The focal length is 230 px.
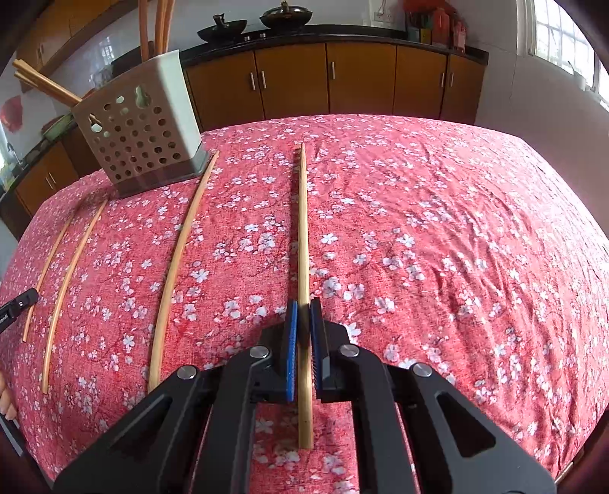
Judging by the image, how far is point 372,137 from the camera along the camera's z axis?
268mm

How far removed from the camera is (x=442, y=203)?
0.181 m

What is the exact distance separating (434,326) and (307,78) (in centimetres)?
135.9

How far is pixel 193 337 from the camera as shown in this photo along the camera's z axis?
0.406ft

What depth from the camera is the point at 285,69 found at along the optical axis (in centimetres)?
100.1

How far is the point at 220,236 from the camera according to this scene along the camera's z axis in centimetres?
17.4

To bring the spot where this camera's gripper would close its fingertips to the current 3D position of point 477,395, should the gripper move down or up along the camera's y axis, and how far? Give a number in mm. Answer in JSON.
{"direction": "down", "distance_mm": 47}

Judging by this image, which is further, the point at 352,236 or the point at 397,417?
the point at 352,236

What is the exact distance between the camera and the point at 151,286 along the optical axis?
0.486 feet

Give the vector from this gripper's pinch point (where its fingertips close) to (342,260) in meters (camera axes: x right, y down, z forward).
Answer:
(0.024, -0.027, 0.023)

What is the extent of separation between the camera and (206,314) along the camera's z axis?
13.4cm

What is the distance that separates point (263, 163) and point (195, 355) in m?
0.196

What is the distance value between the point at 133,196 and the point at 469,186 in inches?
15.42

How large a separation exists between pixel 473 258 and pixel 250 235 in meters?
0.170

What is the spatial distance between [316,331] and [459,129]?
0.420 meters

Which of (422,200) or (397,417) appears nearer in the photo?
(397,417)

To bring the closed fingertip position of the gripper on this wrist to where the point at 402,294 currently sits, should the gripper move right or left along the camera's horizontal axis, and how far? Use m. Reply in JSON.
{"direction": "right", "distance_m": 0.059}

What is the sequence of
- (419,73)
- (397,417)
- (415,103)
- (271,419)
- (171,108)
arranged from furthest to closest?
(415,103), (419,73), (171,108), (271,419), (397,417)

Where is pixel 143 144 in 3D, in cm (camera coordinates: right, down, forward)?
(-17.1, -10.9, 19.0)

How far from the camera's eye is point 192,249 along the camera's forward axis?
0.551ft

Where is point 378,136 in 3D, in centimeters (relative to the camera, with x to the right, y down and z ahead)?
(9.6, -14.1, 26.8)

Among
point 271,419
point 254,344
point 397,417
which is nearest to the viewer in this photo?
point 397,417

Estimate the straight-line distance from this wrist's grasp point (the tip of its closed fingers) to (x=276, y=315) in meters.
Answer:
0.017

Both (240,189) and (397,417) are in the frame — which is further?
(240,189)

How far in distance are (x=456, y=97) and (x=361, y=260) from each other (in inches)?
69.21

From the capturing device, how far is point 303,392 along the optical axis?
0.100m

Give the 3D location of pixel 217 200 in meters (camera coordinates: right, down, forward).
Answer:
(-0.079, -0.042, 0.203)
